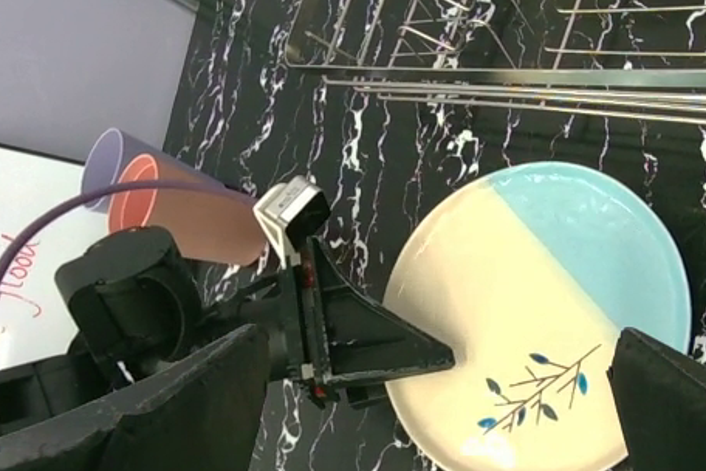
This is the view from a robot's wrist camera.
Q1. In the photo, does the plate at <544, 257> sit to the right or to the left of the fingertips?
Options: right | left
A1. right

Q2. Would the fingertips overshoot the level of the plate at <544, 257> were the gripper moved 10 centimetres forward along its axis?
Options: Yes | No
A2. No

